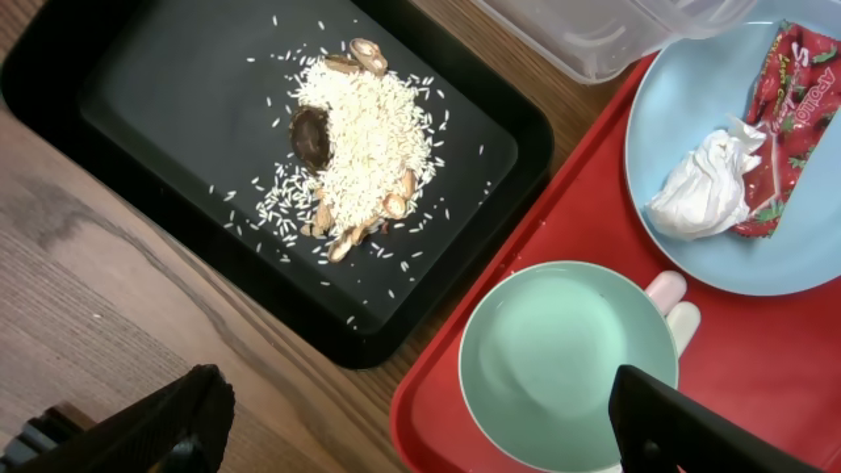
**Move the end effector until it points at the beige food scraps at column 355, row 145 — how far in each direction, sideways and vertical in mm? A rough figure will do. Just the number. Positive means right and up.**
-40, +8

**Say whether the arm needs to shift left or right to align with the black tray at column 159, row 79.**
left

**After a 80 mm push forward along its pointing axis, is the end effector still shy of the beige food scraps at column 355, row 145?**
yes

